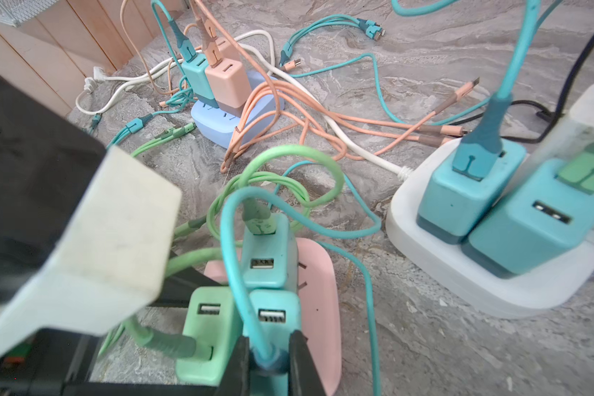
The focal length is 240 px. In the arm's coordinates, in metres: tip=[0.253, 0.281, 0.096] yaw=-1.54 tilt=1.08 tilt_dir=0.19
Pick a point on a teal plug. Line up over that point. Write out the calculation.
Teal plug: at (274, 368)
Spot straight below the gripper: (258, 347)
Error right in the image ≈ 0.007 m
Error up in the image ≈ -0.006 m
Image right, in the arm's axes = (cos(yaw), sin(yaw)) = (cos(-1.54), sin(-1.54)) = (0.031, -1.000)
Image up, in the arm's axes = (-sin(yaw), cos(yaw)) = (1.000, 0.031)
Move = error right × image right + error up × image up = 0.007 × (0.031, -1.000) + (-0.006) × (1.000, 0.031) = (-0.006, -0.007) m
New position = tip + move = (0.253, 0.281) + (-0.006, -0.007) = (0.247, 0.274) m
Distance to move = √((-0.006)² + (-0.007)²) = 0.009 m
Lined up before the move (within 0.02 m)? 0.009 < 0.02, so yes
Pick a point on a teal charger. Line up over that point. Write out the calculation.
Teal charger: at (271, 316)
Spot straight below the gripper: (258, 347)
Error right in the image ≈ 0.004 m
Error up in the image ≈ 0.012 m
Image right, in the arm's axes = (cos(yaw), sin(yaw)) = (cos(-1.54), sin(-1.54)) = (0.031, -1.000)
Image up, in the arm's axes = (-sin(yaw), cos(yaw)) = (1.000, 0.031)
Move = error right × image right + error up × image up = 0.004 × (0.031, -1.000) + 0.012 × (1.000, 0.031) = (0.012, -0.004) m
New position = tip + move = (0.253, 0.281) + (0.012, -0.004) = (0.265, 0.277) m
Distance to move = √(0.012² + (-0.004)²) = 0.013 m
Lined up before the move (within 0.02 m)? 0.013 < 0.02, so yes
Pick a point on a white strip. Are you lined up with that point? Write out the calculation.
White strip: at (492, 297)
Spot straight below the gripper: (258, 347)
Error right in the image ≈ 0.116 m
Error up in the image ≈ 0.024 m
Image right, in the arm's axes = (cos(yaw), sin(yaw)) = (cos(-1.54), sin(-1.54)) = (0.031, -1.000)
Image up, in the arm's axes = (-sin(yaw), cos(yaw)) = (1.000, 0.031)
Move = error right × image right + error up × image up = 0.116 × (0.031, -1.000) + 0.024 × (1.000, 0.031) = (0.028, -0.115) m
New position = tip + move = (0.253, 0.281) + (0.028, -0.115) = (0.281, 0.166) m
Distance to move = √(0.028² + (-0.115)²) = 0.118 m
Lined up (within 0.02 m)? 0.118 ≥ 0.02, so no
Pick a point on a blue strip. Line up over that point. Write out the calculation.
Blue strip: at (211, 128)
Spot straight below the gripper: (258, 347)
Error right in the image ≈ -0.071 m
Error up in the image ≈ 0.217 m
Image right, in the arm's axes = (cos(yaw), sin(yaw)) = (cos(-1.54), sin(-1.54)) = (0.031, -1.000)
Image up, in the arm's axes = (-sin(yaw), cos(yaw)) = (1.000, 0.031)
Move = error right × image right + error up × image up = -0.071 × (0.031, -1.000) + 0.217 × (1.000, 0.031) = (0.215, 0.078) m
New position = tip + move = (0.253, 0.281) + (0.215, 0.078) = (0.468, 0.359) m
Distance to move = √(0.215² + 0.078²) = 0.229 m
Lined up before the move (within 0.02 m)? 0.229 ≥ 0.02, so no
